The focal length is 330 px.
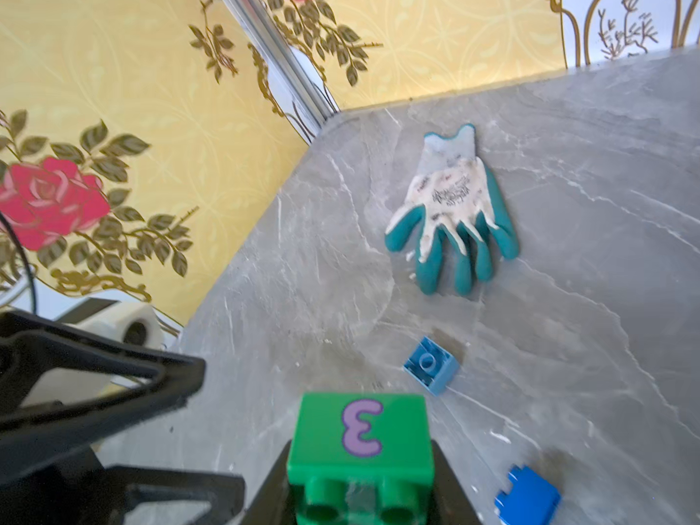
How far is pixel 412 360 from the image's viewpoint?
27.8 centimetres

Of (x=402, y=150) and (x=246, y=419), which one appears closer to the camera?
(x=246, y=419)

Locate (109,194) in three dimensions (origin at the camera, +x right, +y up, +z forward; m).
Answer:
(-0.359, 0.094, 0.505)

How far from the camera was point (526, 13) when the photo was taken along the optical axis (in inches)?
15.73

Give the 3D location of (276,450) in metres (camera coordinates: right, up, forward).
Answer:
(-0.072, -0.173, 0.325)

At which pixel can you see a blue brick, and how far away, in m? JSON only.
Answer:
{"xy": [527, 504], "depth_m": 0.182}

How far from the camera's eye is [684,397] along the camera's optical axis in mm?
195

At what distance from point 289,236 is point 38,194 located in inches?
13.18

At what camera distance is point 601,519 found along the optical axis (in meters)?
0.185

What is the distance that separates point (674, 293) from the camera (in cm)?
22.5

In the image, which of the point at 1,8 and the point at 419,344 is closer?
the point at 419,344

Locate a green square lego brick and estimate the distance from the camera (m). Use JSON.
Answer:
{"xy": [358, 442], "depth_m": 0.076}

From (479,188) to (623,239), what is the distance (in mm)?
130

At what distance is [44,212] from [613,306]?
2.142 feet

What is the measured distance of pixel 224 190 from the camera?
612 mm

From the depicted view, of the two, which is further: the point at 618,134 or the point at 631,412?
the point at 618,134

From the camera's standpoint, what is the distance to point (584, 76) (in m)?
0.379

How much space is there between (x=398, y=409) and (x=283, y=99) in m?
0.694

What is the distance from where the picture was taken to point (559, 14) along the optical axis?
38.5 cm
